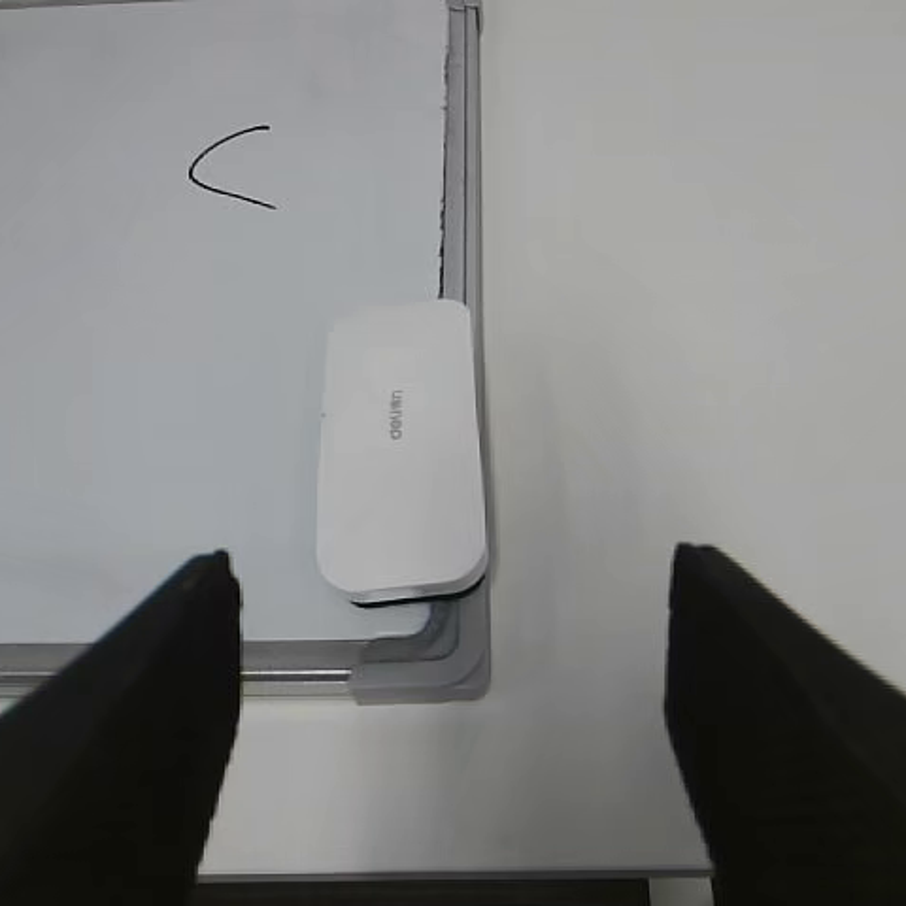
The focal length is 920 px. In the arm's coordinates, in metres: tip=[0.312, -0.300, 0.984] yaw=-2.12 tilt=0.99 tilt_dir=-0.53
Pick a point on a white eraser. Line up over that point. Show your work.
White eraser: pixel (402, 536)
Where the gripper would land: (465, 849)
Gap right in the picture: about -0.018 m
Gap up in the picture: about 0.092 m
Picture right, in the arm's axes = (cos(yaw), sin(yaw)) = (cos(-2.12), sin(-2.12)) = (-0.522, -0.853)
Picture up, in the arm's axes = (-sin(yaw), cos(yaw)) = (0.853, -0.522)
Move = gap right * picture right + gap up * picture up = -0.018 * (-0.522, -0.853) + 0.092 * (0.853, -0.522) = (0.088, -0.033) m
Target = tip + move = (0.312, -0.300) + (0.088, -0.033) = (0.400, -0.333) m
Length of the move = sqrt(0.088^2 + (-0.033)^2) = 0.094 m
Lined up before the move (within 0.02 m)? 0.094 >= 0.02, so no
